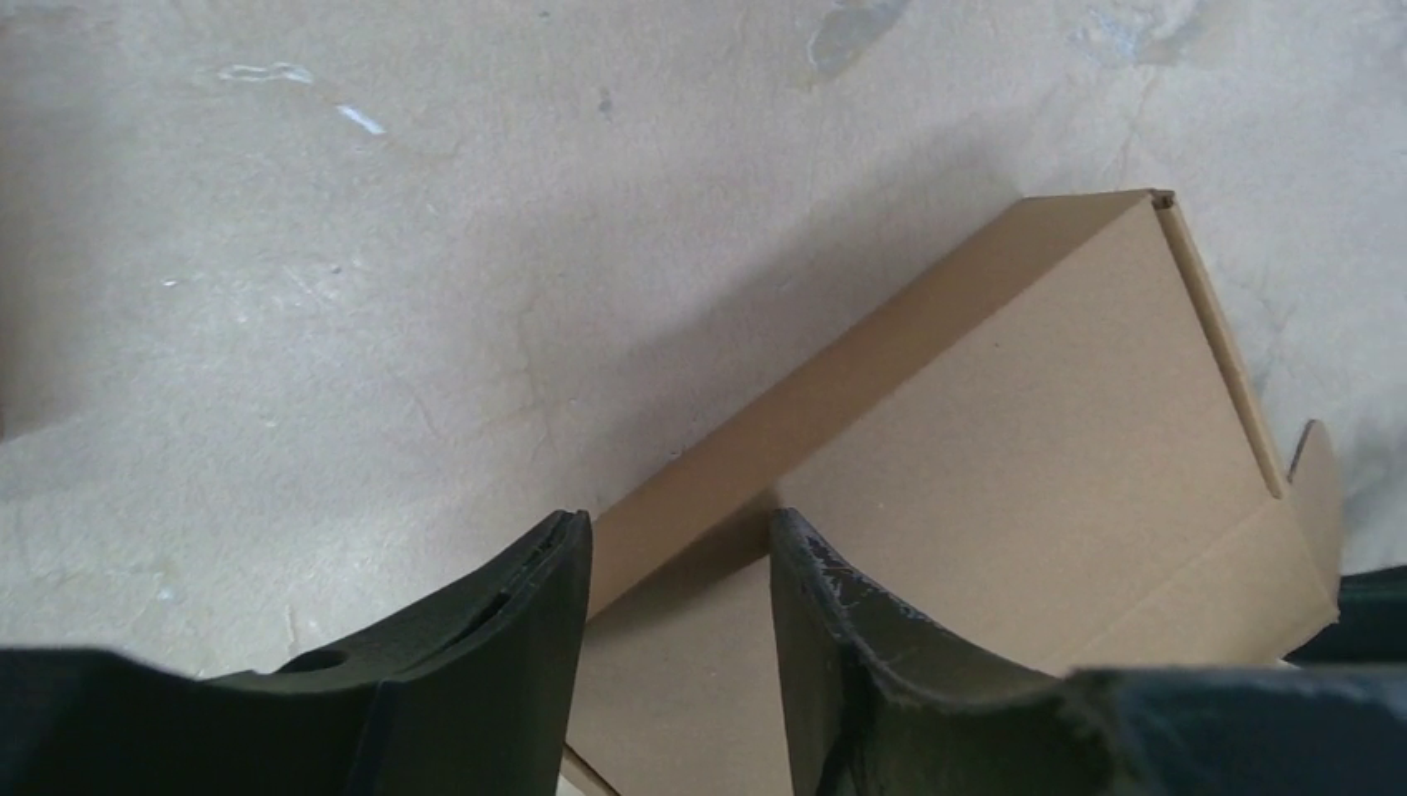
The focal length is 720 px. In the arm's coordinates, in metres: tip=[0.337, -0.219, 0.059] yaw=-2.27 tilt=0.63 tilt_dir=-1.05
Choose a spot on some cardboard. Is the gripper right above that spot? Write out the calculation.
Cardboard: pixel (1017, 448)
Going straight down, the gripper lands at: (672, 516)
Gap right in the image ≈ 0.077 m
Gap up in the image ≈ 0.013 m
Image right, in the arm's axes = (cos(yaw), sin(yaw)) = (cos(-2.27), sin(-2.27)) = (-0.644, -0.765)
Image up, in the arm's axes = (-sin(yaw), cos(yaw)) = (0.765, -0.644)
Move = gap right · image right + gap up · image up = 0.077 · (-0.644, -0.765) + 0.013 · (0.765, -0.644) = (-0.040, -0.067) m
Target = tip + move = (0.337, -0.219) + (-0.040, -0.067) = (0.297, -0.286) m
Length of the move = √((-0.040)² + (-0.067)²) = 0.078 m
Lined up (within 0.02 m)? 0.078 ≥ 0.02, so no
